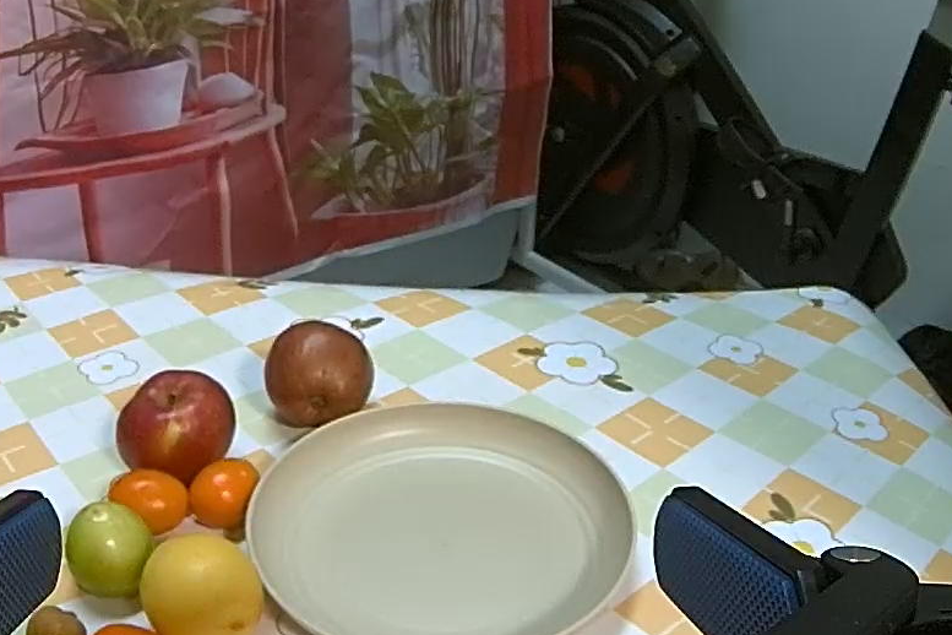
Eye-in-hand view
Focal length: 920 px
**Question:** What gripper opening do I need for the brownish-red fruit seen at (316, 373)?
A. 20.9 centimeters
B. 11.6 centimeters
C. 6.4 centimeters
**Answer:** C

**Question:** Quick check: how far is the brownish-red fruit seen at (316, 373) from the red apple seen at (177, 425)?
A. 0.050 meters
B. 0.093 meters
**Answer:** B

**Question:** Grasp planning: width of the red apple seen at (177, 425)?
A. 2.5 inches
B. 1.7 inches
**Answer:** A

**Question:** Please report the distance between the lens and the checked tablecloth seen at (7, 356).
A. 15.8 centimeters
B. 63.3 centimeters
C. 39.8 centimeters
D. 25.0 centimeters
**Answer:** B

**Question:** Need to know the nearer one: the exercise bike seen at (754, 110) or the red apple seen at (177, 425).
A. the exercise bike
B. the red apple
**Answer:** B

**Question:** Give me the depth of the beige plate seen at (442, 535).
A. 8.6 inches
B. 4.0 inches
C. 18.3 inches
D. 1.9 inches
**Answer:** C

